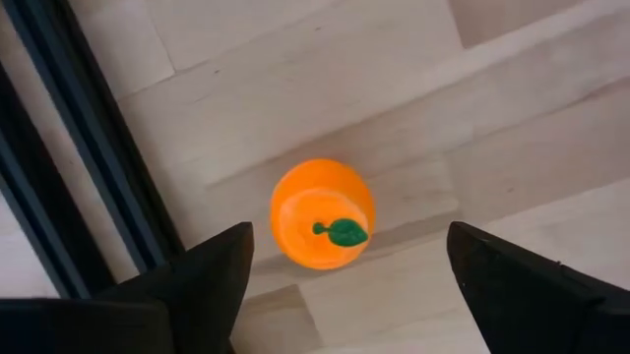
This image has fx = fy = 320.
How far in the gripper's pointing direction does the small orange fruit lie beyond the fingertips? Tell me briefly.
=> About 2.1 cm along the axis.
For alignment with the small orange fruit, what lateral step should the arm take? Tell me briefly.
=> Probably 0.8 cm to the left.
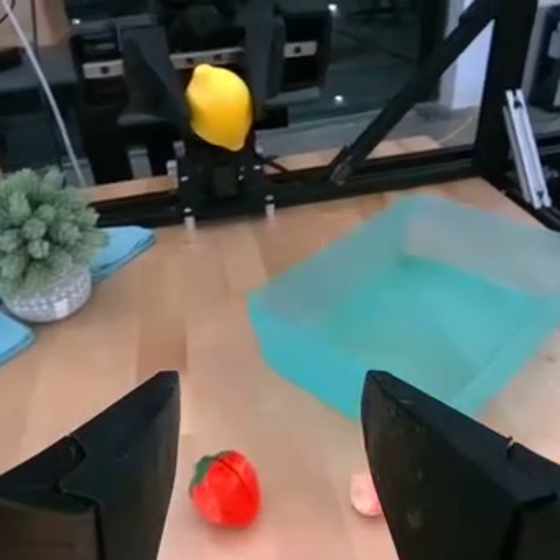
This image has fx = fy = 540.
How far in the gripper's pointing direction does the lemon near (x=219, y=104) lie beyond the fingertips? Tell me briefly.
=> About 26.1 cm along the axis.
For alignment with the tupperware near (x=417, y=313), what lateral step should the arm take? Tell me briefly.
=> Probably 17.1 cm to the right.
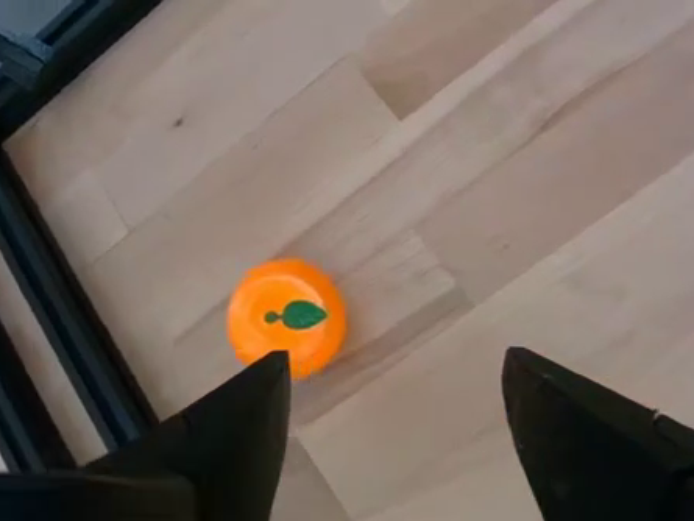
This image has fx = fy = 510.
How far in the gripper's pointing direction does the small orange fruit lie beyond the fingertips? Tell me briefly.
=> About 8.5 cm along the axis.
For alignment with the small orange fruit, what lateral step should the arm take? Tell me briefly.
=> Probably 3.1 cm to the left.
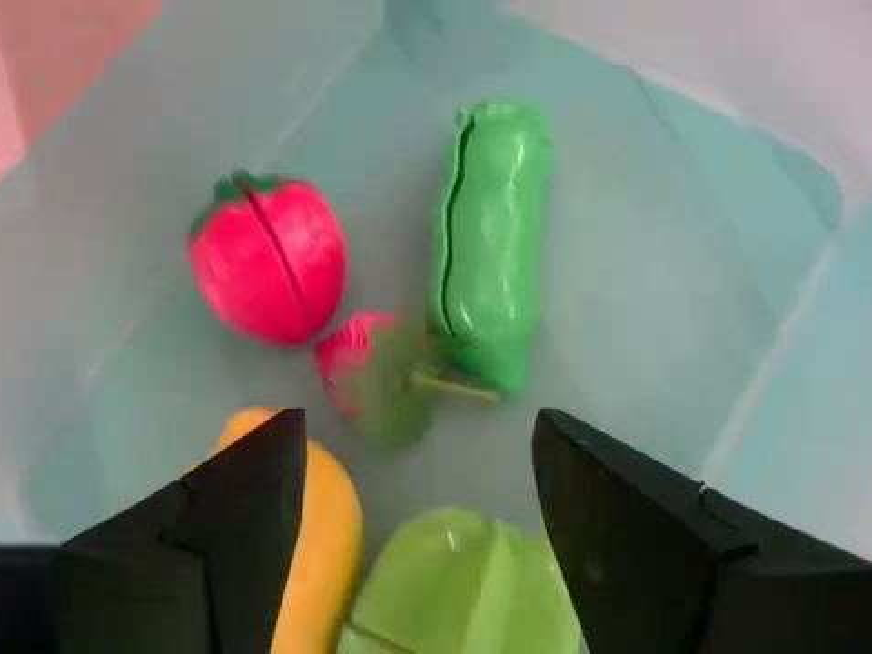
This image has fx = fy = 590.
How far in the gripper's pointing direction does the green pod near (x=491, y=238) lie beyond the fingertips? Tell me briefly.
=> About 6.0 cm along the axis.
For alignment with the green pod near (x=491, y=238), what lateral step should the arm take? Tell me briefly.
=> Probably 2.2 cm to the right.
